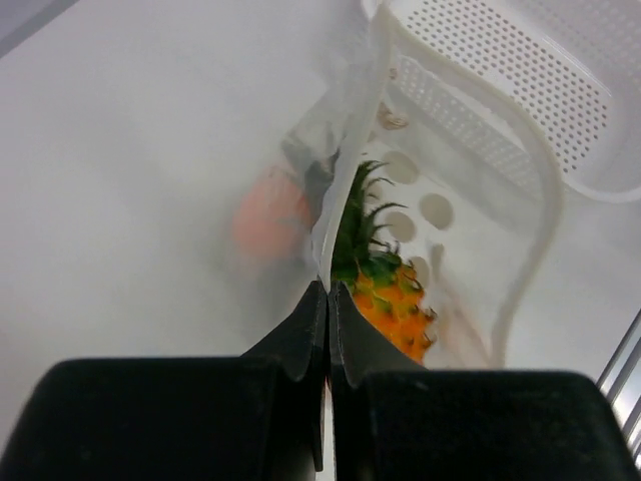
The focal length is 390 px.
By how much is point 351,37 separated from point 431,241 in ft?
0.85

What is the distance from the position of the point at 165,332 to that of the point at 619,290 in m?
0.48

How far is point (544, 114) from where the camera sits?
464 millimetres

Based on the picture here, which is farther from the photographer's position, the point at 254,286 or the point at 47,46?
the point at 47,46

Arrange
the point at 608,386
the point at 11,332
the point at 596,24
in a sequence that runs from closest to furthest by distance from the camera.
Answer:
the point at 11,332
the point at 608,386
the point at 596,24

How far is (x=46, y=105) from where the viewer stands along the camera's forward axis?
0.41 m

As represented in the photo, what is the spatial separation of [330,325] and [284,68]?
41.1cm

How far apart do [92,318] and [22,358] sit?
2.65 inches

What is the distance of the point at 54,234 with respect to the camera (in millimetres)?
380

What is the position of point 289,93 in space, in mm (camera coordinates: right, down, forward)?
(-40, -166, 439)

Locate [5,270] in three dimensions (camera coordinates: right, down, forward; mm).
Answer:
(-305, 27, 369)

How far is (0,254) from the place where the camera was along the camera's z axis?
1.217ft

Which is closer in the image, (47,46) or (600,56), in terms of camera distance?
(47,46)

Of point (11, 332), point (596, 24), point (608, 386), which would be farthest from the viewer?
point (596, 24)

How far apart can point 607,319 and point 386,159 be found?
0.974ft

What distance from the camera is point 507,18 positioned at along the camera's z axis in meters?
0.49

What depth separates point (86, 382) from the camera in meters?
0.03

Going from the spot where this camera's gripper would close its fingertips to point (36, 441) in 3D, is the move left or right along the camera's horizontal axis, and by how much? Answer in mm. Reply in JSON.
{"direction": "left", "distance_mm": 24}

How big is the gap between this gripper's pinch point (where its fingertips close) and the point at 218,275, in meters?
0.26

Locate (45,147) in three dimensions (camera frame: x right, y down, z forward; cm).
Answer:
(-28.8, -9.6, 39.8)

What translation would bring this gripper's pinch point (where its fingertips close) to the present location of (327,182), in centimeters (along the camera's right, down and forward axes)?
(0.1, -8.1, 27.0)

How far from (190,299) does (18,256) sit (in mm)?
170

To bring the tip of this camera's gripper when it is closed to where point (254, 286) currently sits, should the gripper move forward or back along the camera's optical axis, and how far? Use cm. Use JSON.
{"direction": "forward", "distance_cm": 24.0}

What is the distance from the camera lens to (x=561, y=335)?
412mm

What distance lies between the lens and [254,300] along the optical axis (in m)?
0.39

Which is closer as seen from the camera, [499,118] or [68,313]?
[68,313]

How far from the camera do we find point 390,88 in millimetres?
438
